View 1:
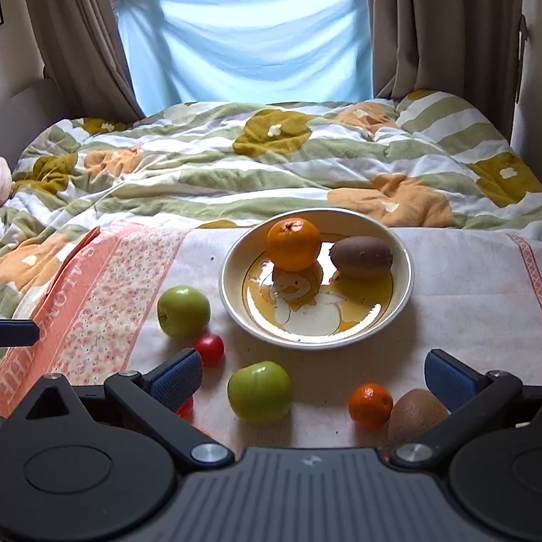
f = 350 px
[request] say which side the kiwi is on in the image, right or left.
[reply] right
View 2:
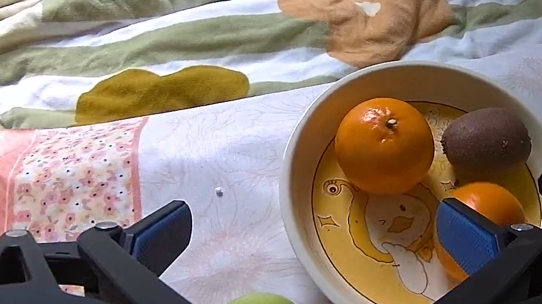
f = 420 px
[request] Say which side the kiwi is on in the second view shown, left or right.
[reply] right
